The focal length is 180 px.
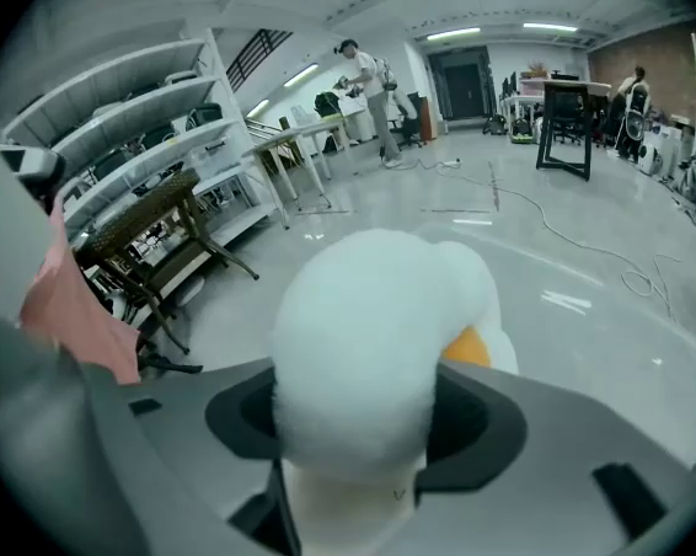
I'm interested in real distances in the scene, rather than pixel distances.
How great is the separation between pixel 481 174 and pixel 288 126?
4835 mm

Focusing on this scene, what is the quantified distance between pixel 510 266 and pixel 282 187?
258.9cm

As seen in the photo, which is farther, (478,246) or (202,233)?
(202,233)

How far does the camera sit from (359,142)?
4001 mm

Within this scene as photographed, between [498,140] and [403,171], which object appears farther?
[498,140]

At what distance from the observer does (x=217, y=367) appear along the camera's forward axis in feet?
2.113

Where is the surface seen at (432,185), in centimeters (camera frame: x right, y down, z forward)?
(66.1, -73.3, 127.6)

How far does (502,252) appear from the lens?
0.559 meters

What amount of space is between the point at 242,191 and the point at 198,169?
25.86 inches

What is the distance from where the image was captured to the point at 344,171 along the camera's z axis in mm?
2810

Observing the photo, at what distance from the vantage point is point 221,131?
119.6 cm

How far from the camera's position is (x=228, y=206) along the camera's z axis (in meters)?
1.832

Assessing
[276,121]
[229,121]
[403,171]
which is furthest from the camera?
[276,121]

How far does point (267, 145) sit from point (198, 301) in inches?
47.94

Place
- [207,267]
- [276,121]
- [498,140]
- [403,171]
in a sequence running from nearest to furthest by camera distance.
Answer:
[207,267]
[403,171]
[498,140]
[276,121]

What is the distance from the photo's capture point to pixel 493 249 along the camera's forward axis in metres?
0.578

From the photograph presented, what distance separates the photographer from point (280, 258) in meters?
1.129

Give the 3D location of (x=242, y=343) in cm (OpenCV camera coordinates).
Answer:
(-43.0, 27.1, 69.7)

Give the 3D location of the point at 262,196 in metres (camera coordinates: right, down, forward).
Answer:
(-0.989, -0.919, 1.923)

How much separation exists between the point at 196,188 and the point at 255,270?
834 mm

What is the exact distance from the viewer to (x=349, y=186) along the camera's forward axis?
193.2 centimetres

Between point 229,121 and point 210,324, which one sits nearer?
point 210,324

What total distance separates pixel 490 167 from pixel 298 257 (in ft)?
5.923
